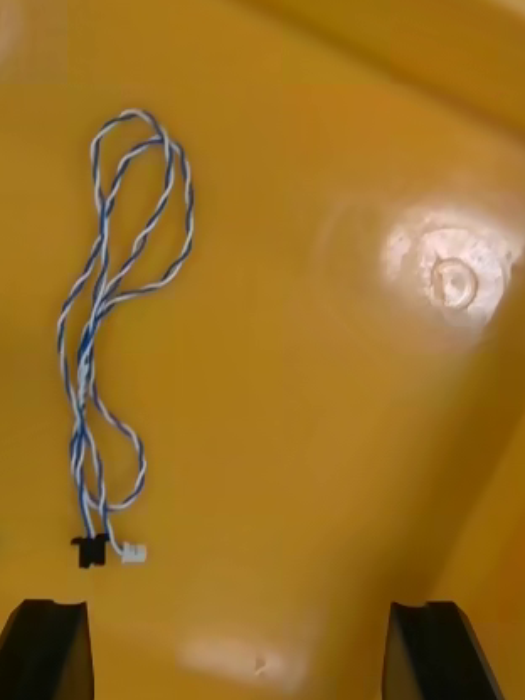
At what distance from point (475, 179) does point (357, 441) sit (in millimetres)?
98

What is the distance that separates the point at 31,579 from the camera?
0.763ft

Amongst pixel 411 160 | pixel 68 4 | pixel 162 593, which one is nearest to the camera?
pixel 68 4

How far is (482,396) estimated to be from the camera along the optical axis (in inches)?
9.35

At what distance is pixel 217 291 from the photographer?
0.217 m

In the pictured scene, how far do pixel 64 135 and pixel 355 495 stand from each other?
15.6 centimetres

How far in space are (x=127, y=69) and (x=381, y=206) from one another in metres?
0.092

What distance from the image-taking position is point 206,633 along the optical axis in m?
0.245

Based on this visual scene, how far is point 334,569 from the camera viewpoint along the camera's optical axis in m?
0.246

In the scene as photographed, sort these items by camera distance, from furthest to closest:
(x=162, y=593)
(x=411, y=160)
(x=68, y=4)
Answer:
(x=162, y=593)
(x=411, y=160)
(x=68, y=4)

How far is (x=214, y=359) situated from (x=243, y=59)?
0.316ft

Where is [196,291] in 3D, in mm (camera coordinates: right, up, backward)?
(-22, 19, -216)

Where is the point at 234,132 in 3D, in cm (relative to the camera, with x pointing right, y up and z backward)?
(-0.9, 6.9, -20.6)

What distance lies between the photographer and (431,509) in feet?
0.805

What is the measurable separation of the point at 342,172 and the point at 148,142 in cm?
6.3

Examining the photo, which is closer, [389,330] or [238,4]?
[238,4]

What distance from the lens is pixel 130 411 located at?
0.222 m

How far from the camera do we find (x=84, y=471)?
0.225 metres

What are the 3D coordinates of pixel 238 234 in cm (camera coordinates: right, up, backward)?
(-0.8, 3.7, -21.3)

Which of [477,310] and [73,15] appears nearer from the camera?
[73,15]

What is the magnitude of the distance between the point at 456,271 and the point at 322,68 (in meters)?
0.081

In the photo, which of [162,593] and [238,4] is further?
[162,593]

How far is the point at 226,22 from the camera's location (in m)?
0.198
